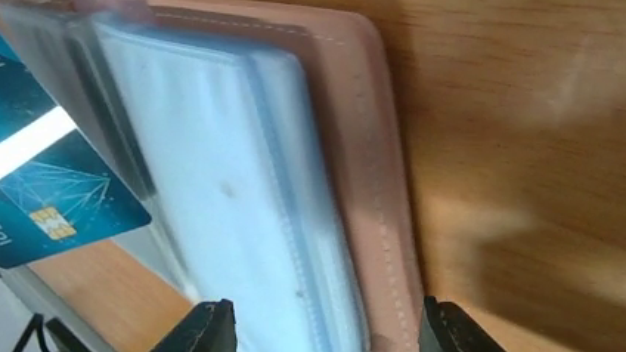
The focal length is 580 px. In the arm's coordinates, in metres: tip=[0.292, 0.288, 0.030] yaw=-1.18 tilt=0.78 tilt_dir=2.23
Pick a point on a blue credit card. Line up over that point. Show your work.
Blue credit card: pixel (18, 178)
Going straight down, the gripper lands at: (388, 276)
Error right in the picture ≈ -0.091 m
Error up in the picture ≈ -0.012 m (as if seen from straight overhead; perspective puts the point's pixel above the landing spot)
Picture right, in the arm's axes = (cos(yaw), sin(yaw)) = (cos(-1.18), sin(-1.18)) = (0.381, -0.925)
Picture up, in the arm's axes = (-sin(yaw), cos(yaw)) = (0.925, 0.381)
Move = error right * picture right + error up * picture up = -0.091 * (0.381, -0.925) + (-0.012) * (0.925, 0.381) = (-0.046, 0.080) m
New position = tip + move = (0.292, 0.288) + (-0.046, 0.080) = (0.246, 0.368) m
Distance to move = sqrt((-0.046)^2 + 0.080^2) = 0.092 m
Already lined up (within 0.02 m)? 0.092 >= 0.02, so no
